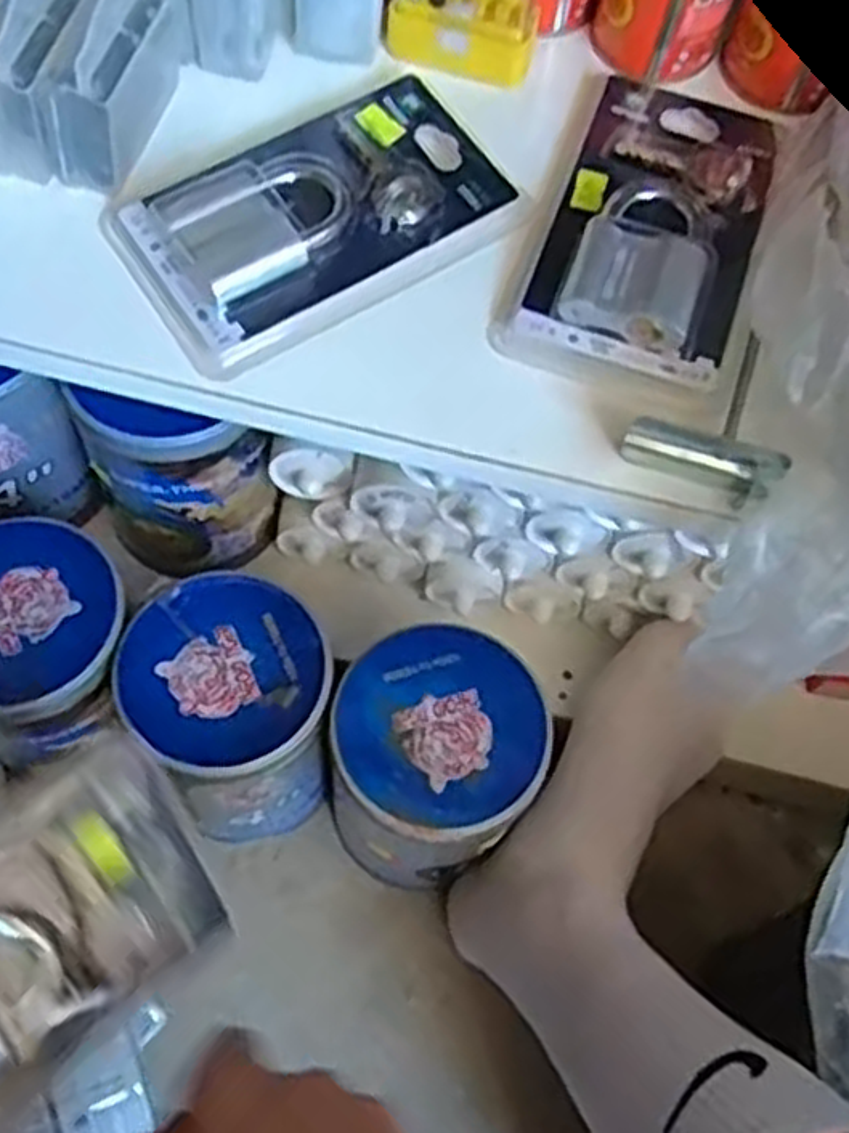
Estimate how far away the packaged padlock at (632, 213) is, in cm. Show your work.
Edge pixels: (687, 96), (608, 375)
Real size ≈ 11.8 cm
Size in pixels = √((687 - 608)² + (375 - 96)²) = 290 px
Focal length ≈ 1060 px
Distance = focal length × real size / size in pixels = 1060 × 11.8 / 290 = 43.1 cm
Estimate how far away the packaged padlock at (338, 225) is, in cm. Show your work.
Edge pixels: (151, 302), (475, 142)
Real size ≈ 14.6 cm
Size in pixels = √((475 - 151)² + (302 - 142)²) = 361 px
Distance = focal length × real size / size in pixels = 1060 × 14.6 / 361 = 42.9 cm
